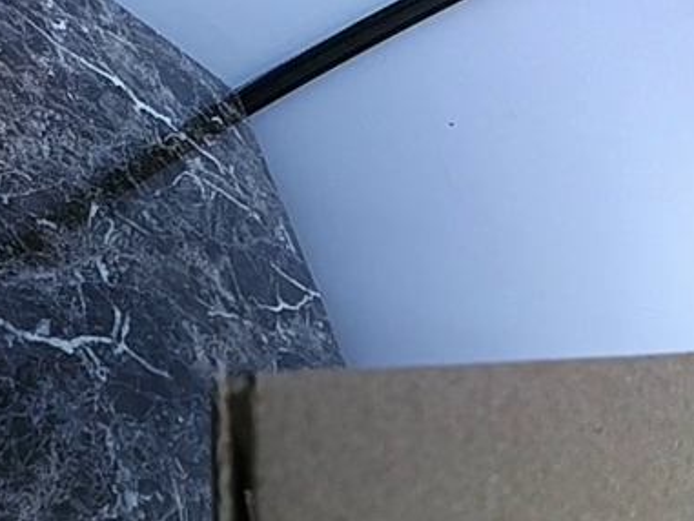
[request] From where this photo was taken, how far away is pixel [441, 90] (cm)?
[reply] about 80.2 cm
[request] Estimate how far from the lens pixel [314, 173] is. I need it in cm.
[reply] about 83.8 cm
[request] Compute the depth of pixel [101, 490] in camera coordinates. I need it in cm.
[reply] about 26.3 cm
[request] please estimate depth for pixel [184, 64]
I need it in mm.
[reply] about 661 mm
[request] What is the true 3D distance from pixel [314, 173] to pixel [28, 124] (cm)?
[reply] about 51.9 cm
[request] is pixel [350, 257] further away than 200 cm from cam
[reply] no
